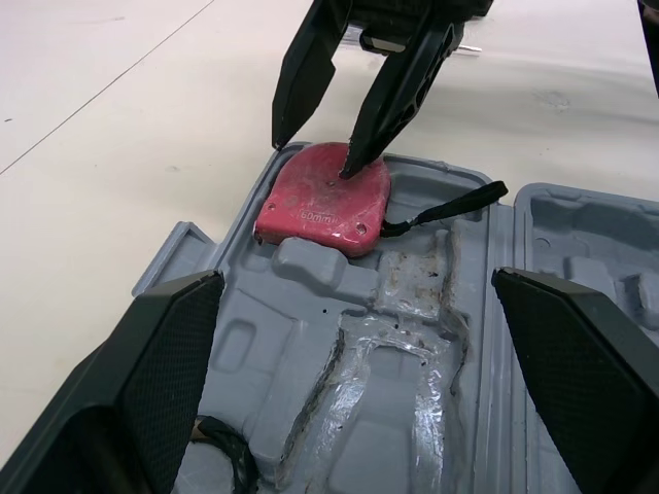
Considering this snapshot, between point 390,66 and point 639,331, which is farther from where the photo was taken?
point 390,66

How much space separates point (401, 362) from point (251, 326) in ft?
0.212

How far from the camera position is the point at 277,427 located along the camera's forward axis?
0.463 ft

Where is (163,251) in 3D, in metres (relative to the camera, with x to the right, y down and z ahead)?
(-0.068, 0.000, 0.167)

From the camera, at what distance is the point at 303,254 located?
18.1cm

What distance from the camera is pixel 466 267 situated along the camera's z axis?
0.177 metres

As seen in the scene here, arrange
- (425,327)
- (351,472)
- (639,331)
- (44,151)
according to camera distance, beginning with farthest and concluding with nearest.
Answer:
(44,151), (425,327), (351,472), (639,331)

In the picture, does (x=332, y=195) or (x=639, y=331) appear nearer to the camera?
(x=639, y=331)

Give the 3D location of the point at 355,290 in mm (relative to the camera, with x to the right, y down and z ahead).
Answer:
(13, 17, 177)

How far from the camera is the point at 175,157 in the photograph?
0.900 ft

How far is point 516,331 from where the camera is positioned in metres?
0.090

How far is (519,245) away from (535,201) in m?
0.029

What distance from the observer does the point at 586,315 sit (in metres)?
0.067

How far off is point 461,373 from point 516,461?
0.032 metres

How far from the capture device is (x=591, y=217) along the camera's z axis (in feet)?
0.623

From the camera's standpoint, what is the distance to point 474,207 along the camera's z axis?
18.8 centimetres

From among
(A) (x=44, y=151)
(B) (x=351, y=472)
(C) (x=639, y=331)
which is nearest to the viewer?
(C) (x=639, y=331)

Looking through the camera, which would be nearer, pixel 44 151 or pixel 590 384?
pixel 590 384

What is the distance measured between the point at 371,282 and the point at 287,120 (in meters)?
0.085

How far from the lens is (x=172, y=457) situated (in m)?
0.072

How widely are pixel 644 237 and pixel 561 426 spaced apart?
0.158 metres

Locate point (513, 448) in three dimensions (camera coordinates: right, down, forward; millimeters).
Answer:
(63, 67, 135)

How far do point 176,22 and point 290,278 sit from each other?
37.5 cm
